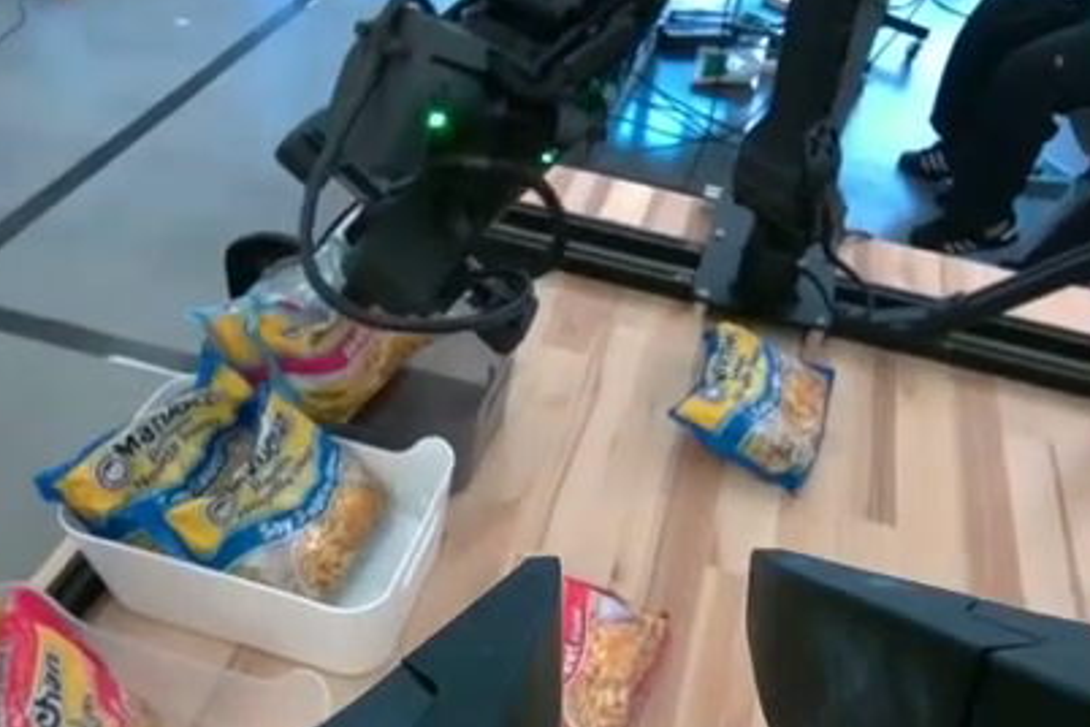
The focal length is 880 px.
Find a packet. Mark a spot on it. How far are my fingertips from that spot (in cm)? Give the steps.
Where the fingertips would meet: pixel (654, 596), depth ~ 11.0 cm
Packet: pixel (755, 410), depth ~ 66.4 cm
Forward = object depth - fingertip depth = 66.4 - 11.0 = 55.4 cm
Right of the fingertips ~ 12.7 cm
Down from the fingertips ~ -4.3 cm
Total distance = sqrt(forward**2 + right**2 + down**2) = sqrt(55.4**2 + 12.7**2 + (-4.3)**2) = 57.0 cm
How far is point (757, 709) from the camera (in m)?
0.535
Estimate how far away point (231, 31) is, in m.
3.003
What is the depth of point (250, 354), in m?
0.595
